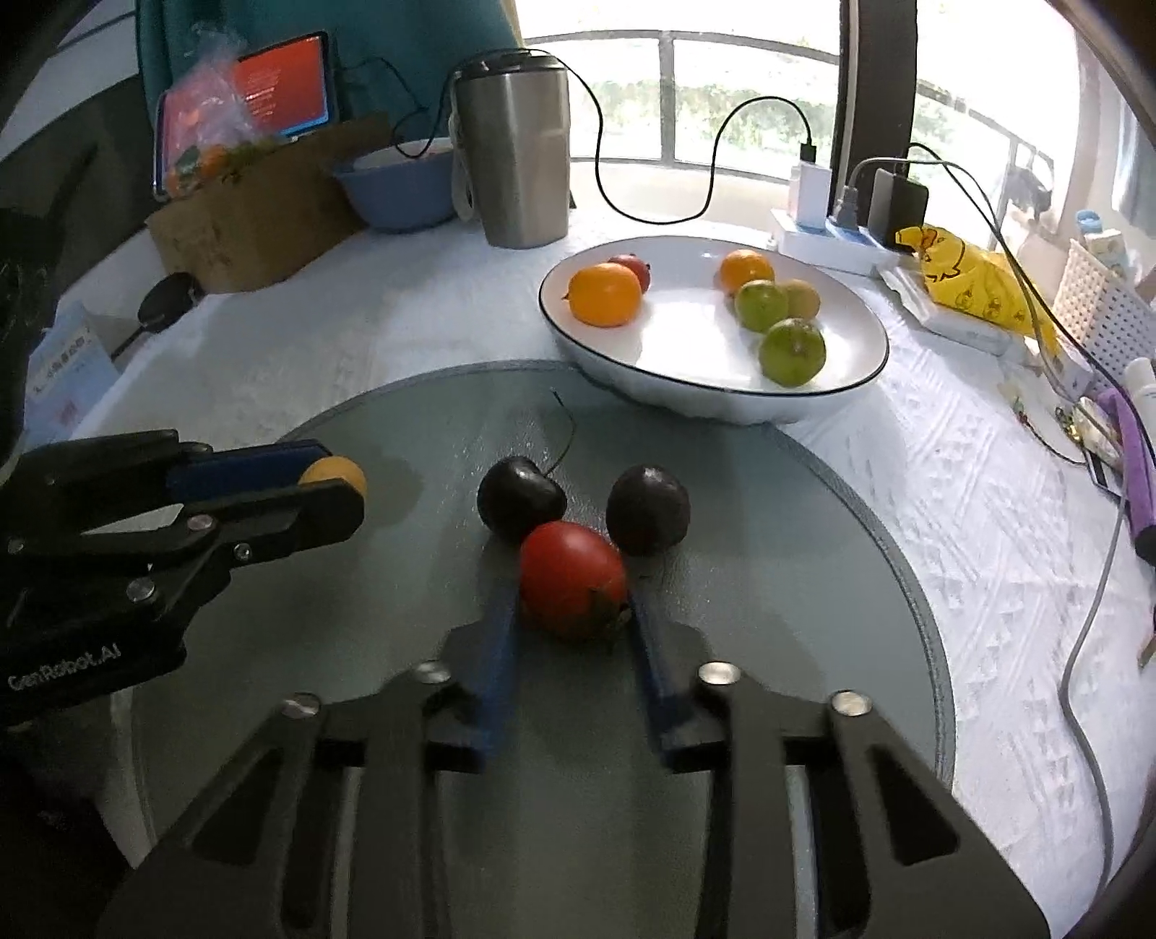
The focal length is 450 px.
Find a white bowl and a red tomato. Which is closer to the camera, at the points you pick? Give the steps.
White bowl: pixel (684, 357), depth ≈ 20.2 cm
Red tomato: pixel (571, 572), depth ≈ 10.7 cm
Compare the depths: 10.7 < 20.2
Closer: red tomato
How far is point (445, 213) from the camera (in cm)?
37.5
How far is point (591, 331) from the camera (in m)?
0.212
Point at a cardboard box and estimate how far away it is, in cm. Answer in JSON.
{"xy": [246, 230], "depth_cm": 27.9}
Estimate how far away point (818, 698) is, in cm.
10.2
